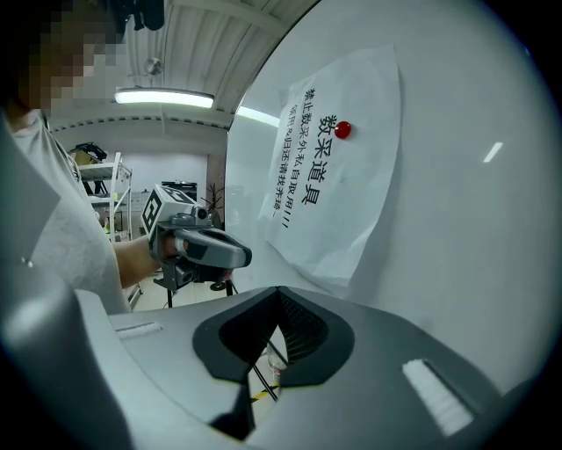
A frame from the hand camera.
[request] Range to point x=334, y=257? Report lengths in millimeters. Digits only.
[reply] 132
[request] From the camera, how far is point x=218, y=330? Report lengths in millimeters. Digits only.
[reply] 45
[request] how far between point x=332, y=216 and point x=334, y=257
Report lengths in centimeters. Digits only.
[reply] 4.4
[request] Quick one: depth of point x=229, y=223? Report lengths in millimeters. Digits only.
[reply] 608
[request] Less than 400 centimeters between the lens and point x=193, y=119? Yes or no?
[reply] yes
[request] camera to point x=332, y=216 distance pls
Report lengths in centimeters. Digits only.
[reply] 13.5
